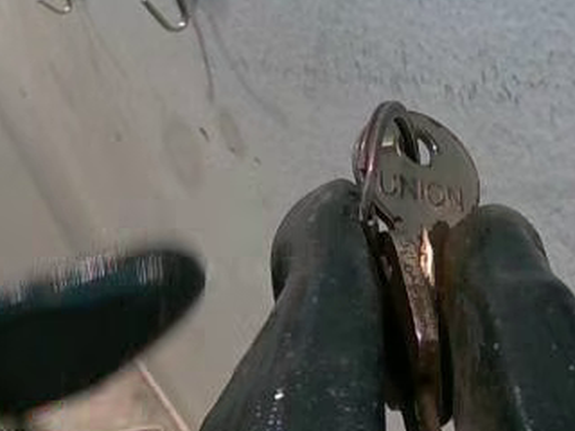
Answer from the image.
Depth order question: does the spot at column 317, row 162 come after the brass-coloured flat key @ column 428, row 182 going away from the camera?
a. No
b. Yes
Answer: b
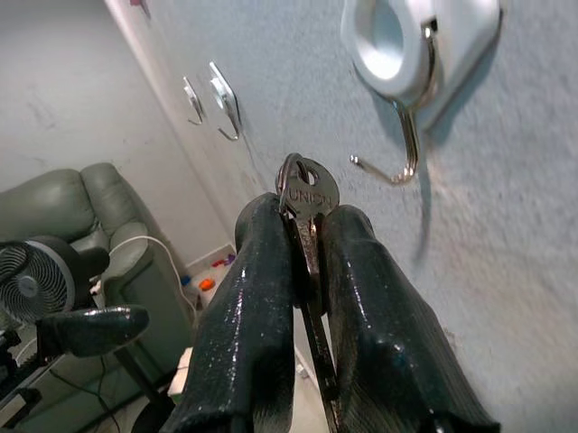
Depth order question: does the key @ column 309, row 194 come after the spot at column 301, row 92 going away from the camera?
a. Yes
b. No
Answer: b
